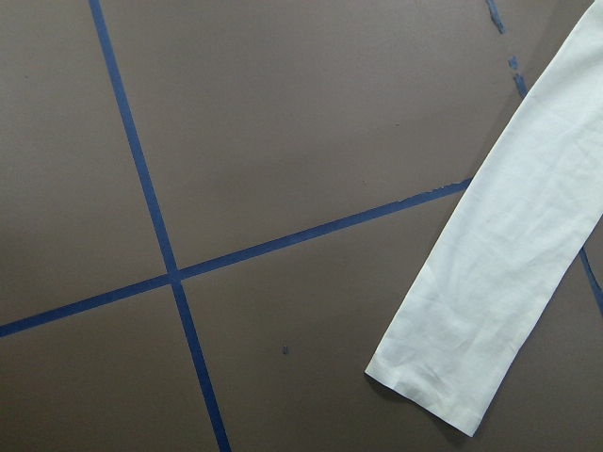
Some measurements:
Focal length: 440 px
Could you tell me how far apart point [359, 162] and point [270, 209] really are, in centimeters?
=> 10.1
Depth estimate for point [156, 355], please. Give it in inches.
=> 15.9
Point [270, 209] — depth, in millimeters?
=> 428
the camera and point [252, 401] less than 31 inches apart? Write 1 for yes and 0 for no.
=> 1
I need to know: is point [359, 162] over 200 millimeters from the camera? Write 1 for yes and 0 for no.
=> 1
